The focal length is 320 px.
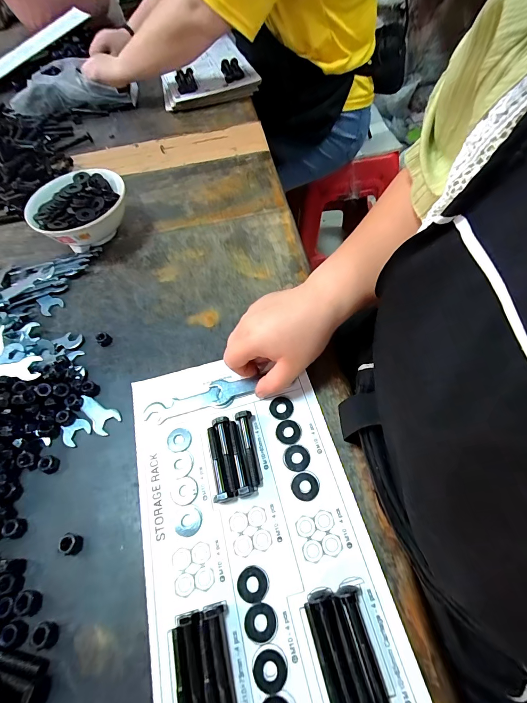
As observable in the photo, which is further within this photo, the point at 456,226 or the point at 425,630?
the point at 425,630

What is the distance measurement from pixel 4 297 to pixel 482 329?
20.95 inches

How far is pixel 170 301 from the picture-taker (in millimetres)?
430

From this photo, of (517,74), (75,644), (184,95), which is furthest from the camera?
(184,95)

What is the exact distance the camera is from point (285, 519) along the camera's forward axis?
0.286 meters

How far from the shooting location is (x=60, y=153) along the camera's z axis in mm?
642

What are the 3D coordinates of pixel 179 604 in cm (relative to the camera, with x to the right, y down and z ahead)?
(-6.9, 20.6, 26.2)

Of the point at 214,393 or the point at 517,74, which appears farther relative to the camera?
the point at 214,393

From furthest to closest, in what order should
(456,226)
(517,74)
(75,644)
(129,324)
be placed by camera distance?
(129,324)
(75,644)
(456,226)
(517,74)

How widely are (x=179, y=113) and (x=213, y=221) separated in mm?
389

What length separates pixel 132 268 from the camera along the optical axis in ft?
1.528

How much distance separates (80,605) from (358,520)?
0.245 meters

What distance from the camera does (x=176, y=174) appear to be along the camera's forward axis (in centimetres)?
57.9

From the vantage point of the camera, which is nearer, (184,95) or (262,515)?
(262,515)

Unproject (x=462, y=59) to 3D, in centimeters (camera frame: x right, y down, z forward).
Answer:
(10.9, -16.0, 17.6)

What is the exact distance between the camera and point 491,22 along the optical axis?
15.4cm

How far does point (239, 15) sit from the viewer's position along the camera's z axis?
0.597 m

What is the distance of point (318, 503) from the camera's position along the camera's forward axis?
28.9cm

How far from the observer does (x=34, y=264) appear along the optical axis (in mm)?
483

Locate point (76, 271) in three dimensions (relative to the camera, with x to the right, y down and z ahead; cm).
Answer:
(-26.7, -11.5, 46.1)

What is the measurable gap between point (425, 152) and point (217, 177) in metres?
0.412

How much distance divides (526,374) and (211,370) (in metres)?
0.287

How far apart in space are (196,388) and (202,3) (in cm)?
71.0
